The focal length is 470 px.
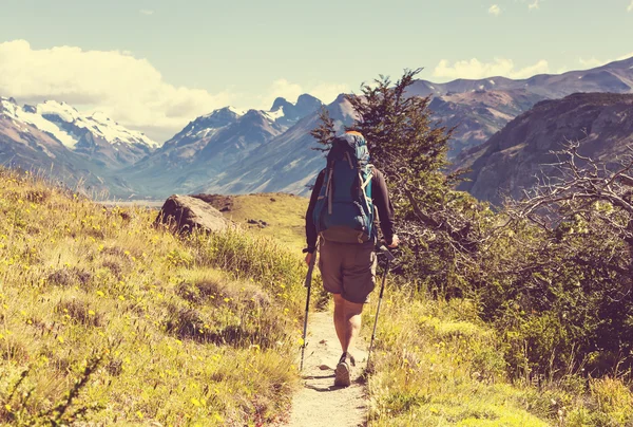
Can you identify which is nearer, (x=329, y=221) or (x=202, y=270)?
(x=329, y=221)

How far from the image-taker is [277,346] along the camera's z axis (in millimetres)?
5547

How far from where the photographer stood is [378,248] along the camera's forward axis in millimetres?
5410

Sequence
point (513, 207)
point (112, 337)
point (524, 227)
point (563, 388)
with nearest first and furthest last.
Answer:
point (112, 337), point (563, 388), point (513, 207), point (524, 227)

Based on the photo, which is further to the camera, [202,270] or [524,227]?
[524,227]

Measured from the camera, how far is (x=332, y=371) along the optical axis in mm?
5801

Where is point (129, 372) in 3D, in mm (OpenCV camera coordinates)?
(-1557, 1320, 3895)

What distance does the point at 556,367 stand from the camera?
20.7ft

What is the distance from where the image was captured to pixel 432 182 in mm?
18672

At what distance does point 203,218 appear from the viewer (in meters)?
10.9

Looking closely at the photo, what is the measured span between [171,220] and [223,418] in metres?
7.63

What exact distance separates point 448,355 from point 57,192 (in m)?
8.46

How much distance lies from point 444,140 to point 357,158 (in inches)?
771

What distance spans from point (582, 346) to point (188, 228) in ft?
25.4

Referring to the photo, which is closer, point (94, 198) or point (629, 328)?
point (629, 328)

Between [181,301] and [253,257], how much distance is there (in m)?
2.67

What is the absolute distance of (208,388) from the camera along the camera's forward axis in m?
3.97

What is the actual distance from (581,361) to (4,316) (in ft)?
22.1

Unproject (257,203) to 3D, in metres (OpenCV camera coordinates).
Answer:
(-7.16, -1.23, 57.25)

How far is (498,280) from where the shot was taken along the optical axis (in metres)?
8.78

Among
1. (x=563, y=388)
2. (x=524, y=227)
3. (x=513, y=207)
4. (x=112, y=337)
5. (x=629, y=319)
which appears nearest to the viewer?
(x=112, y=337)

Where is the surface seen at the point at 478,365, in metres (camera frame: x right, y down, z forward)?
(2.05, 1.92, 5.94)

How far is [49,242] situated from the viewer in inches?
257
